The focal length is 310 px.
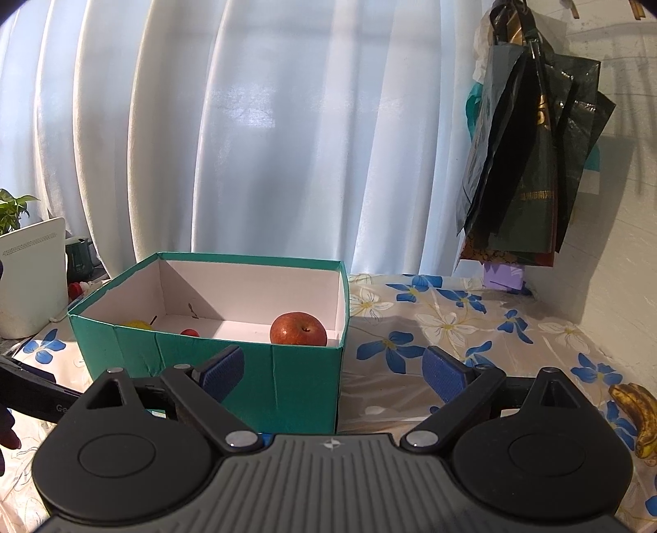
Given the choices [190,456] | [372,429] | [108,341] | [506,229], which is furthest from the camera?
[506,229]

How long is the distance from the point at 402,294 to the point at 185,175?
19.06 inches

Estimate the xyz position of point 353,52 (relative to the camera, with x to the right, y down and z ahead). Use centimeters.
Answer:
(4.2, -43.7, 47.7)

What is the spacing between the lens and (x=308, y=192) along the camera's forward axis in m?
0.59

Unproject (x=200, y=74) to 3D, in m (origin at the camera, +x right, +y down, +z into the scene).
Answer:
(-0.253, -0.389, 0.454)

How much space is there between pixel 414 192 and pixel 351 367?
1.277ft

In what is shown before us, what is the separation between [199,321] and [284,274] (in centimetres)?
15.7

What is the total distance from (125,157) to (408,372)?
0.65m

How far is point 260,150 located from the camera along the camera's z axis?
1.764ft

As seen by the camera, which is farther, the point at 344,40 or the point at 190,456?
the point at 344,40

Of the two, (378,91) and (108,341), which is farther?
(378,91)

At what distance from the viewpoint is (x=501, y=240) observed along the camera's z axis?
0.42 meters

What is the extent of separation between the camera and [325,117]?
1.748 ft

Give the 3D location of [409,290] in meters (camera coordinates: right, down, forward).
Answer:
(0.149, 0.027, 0.581)

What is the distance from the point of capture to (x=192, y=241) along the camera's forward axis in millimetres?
573

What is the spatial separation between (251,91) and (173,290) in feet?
1.26

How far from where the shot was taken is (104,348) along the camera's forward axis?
9.17 inches

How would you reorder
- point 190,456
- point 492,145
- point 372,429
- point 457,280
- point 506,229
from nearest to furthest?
point 190,456 < point 372,429 < point 492,145 < point 506,229 < point 457,280

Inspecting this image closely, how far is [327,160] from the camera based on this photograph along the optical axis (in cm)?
56.9

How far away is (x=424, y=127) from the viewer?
537 millimetres

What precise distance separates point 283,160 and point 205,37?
316 mm

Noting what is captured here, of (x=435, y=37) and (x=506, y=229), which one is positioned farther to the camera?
(x=435, y=37)

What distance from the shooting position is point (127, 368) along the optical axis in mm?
240
